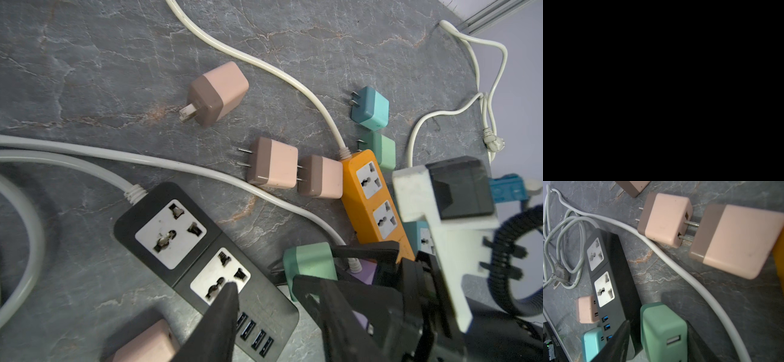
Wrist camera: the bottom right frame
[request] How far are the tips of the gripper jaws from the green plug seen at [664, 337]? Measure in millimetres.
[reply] 28
